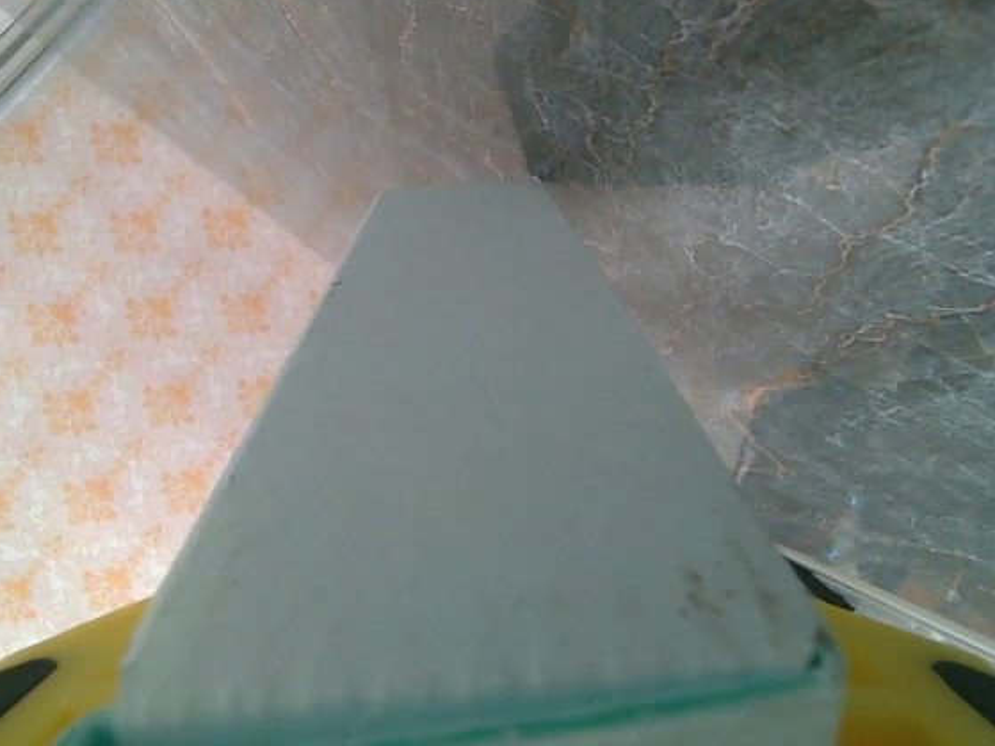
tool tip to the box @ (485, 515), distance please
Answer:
34 millimeters.
